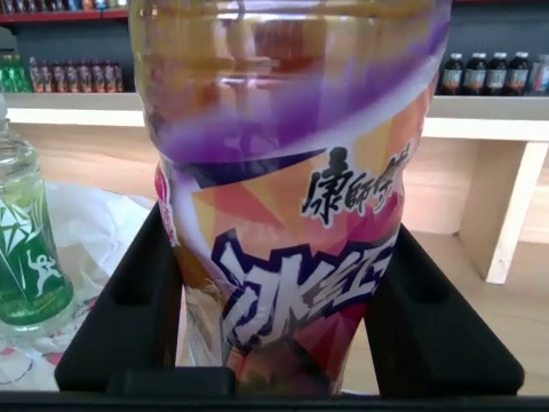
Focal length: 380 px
Give me the range from the camera to the surface at (109, 50).
190.9 centimetres
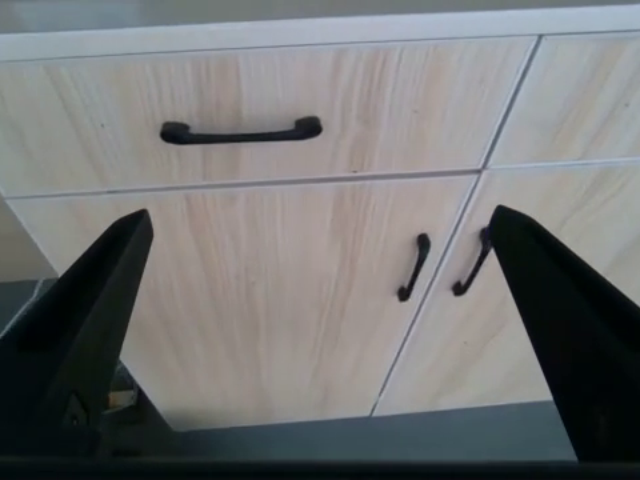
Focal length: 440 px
Give me the range from the camera to the surface at (166, 263).
51.8 centimetres
